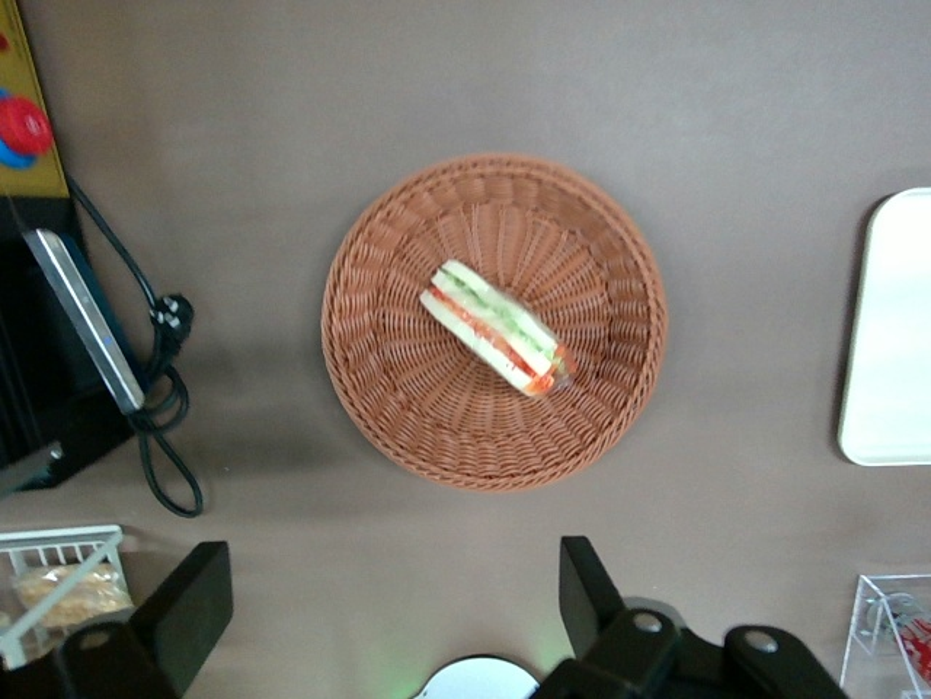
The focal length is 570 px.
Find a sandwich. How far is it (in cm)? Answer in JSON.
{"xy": [495, 328], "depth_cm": 43.9}
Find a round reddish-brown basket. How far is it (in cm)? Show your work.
Pixel: (393, 393)
Opposite edges: (322, 322), (666, 322)
Size in pixels = 666 - 322 = 344 px
Actual size: about 29.3 cm
Depth = focal length * actual size / size in pixels = 570 * 29.3 / 344 = 48.5 cm
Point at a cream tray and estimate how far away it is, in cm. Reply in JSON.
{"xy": [888, 334], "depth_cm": 53.2}
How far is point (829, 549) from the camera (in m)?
0.60
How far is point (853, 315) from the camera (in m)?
0.53
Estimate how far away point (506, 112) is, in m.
0.49
